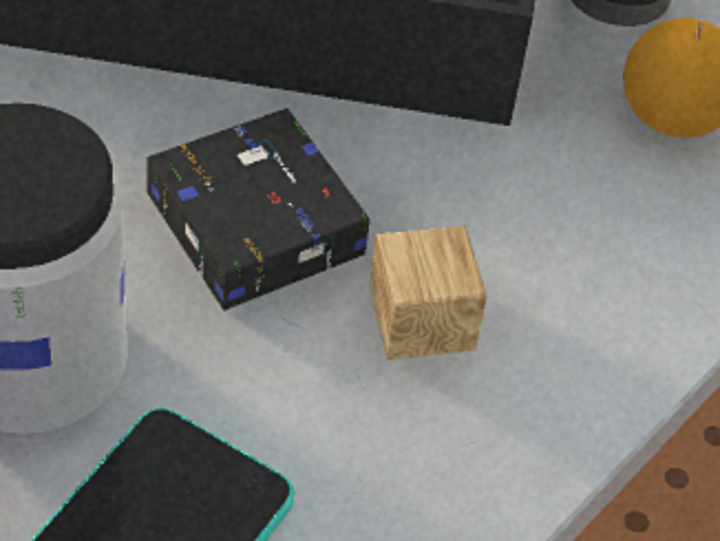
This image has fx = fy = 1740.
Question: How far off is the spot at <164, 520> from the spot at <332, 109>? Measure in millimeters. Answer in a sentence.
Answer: My estimate is 255mm.

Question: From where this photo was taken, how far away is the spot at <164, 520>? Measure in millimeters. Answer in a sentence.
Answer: The camera is 711mm from the spot at <164, 520>.

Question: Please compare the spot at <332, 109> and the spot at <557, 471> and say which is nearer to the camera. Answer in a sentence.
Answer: The spot at <557, 471> is in front.

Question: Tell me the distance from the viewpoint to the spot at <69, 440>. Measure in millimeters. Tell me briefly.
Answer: Estimated at 741mm.

